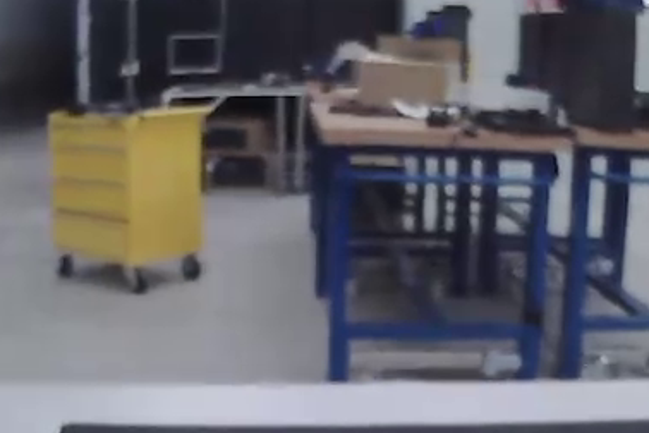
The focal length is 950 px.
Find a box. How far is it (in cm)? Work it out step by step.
Position in the image: (421, 83)
Endpoints: (357, 82), (448, 82)
Size in pixels = 448 - 357 = 91 px
Real size ~ 39.1 cm
Depth = focal length * real size / size in pixels = 950 * 39.1 / 91 = 408.2 cm
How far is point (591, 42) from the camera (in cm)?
302.4
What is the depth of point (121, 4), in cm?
789.9
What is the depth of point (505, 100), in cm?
366.2
